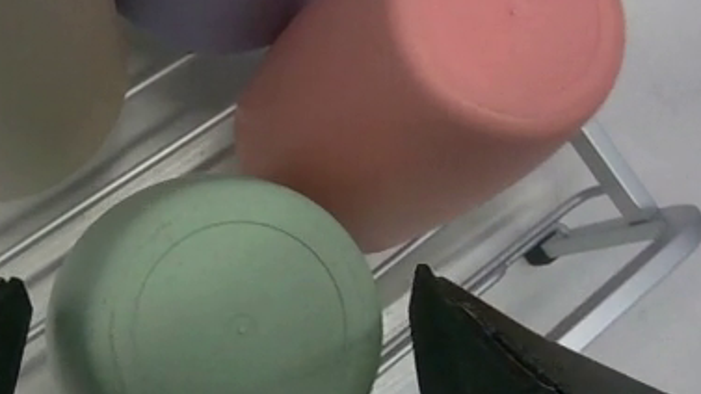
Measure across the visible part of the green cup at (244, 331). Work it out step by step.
Physical size ≈ 6.0 cm
Edges: (47, 331), (382, 331)
Apparent size = 382 - 47 = 335 px
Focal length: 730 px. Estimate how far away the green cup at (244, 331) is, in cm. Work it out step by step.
Distance from the camera = focal length * physical size / apparent size = 730 * 6.0 / 335 = 13.1 cm
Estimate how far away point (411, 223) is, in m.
0.188
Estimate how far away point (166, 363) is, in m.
0.121
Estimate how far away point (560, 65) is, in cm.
14.2
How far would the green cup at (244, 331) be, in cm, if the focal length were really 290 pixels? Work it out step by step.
Distance from the camera = focal length * physical size / apparent size = 290 * 6.0 / 335 = 5.2 cm
